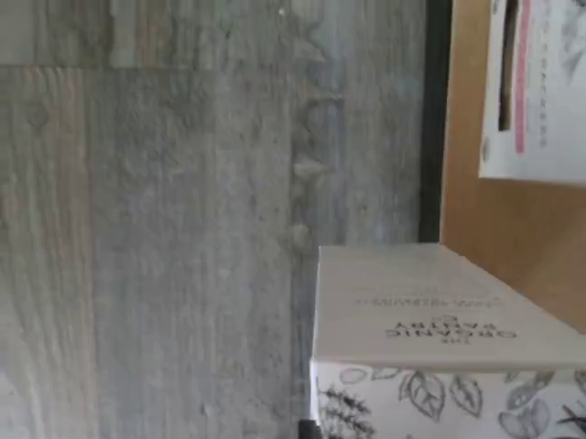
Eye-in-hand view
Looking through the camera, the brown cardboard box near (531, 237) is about 338 mm away.
